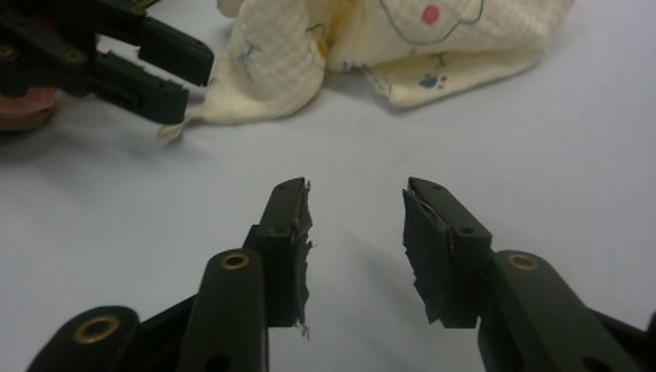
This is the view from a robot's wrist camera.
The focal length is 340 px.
How far is the spot at pixel (183, 157) from me, looking through this camera in centimetres? Number only.
Answer:
18.0
Depth reading at the spot at pixel (486, 289) in centimetres? Number only.
Answer:
7.0
Say the depth of the spot at pixel (158, 307). Answer in centimetres. Number only.
Answer:
13.4
How far off is the spot at pixel (474, 200) from whoever took this picture in centimetres? Number only.
Answer:
14.1
